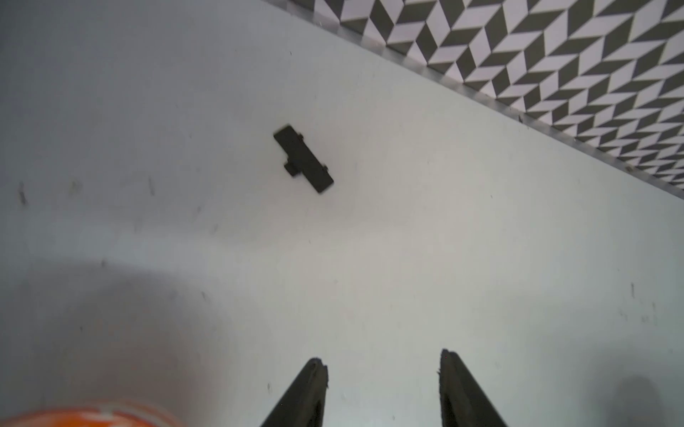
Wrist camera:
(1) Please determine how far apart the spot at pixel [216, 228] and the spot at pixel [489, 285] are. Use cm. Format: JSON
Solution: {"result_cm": 27.5}
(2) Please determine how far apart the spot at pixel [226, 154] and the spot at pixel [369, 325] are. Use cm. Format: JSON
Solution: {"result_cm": 18.0}
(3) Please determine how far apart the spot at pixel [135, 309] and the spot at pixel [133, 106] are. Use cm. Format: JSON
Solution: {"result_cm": 13.6}
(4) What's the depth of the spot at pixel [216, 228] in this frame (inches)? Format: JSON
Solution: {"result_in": 7.2}
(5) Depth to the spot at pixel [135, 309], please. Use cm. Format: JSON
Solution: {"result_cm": 15.8}
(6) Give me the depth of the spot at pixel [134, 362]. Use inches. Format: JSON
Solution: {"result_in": 6.0}
